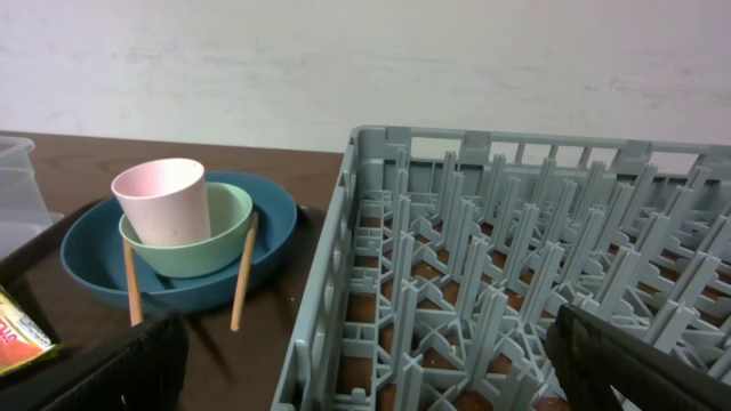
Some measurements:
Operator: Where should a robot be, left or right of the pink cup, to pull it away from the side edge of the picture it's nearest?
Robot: Right
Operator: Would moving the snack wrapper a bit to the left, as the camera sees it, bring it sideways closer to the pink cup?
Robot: No
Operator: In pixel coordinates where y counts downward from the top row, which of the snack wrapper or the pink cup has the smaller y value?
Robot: The pink cup
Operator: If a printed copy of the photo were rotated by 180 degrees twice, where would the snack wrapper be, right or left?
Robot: Left
